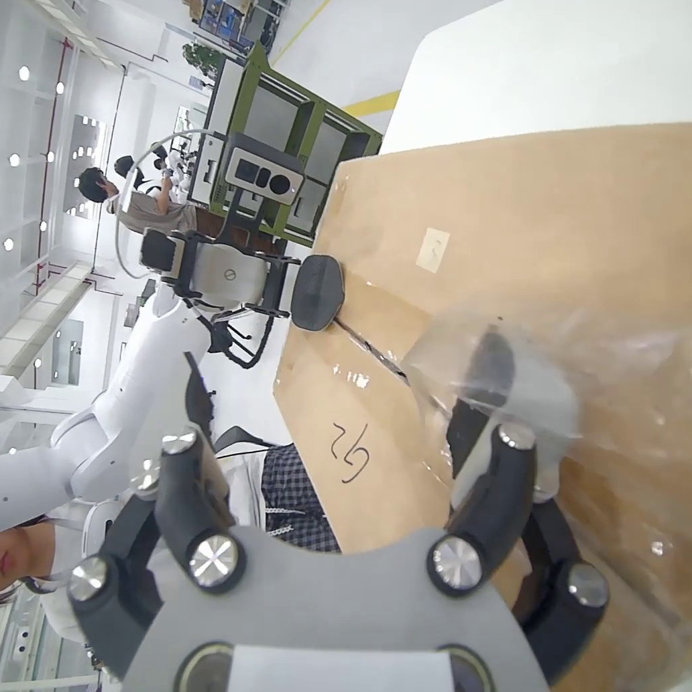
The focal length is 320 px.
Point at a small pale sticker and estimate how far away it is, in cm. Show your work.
Position in the image: (436, 239)
Opposite edges: (426, 269), (439, 230)
Size in the image = sqrt((439 - 426)^2 + (269 - 230)^2) = 41 px
True size ≈ 2.1 cm
Distance = focal length * true size / size in the image = 320 * 2.1 / 41 = 16.4 cm
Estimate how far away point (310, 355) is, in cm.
27.7
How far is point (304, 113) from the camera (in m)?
1.474
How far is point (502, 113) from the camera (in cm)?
31.2
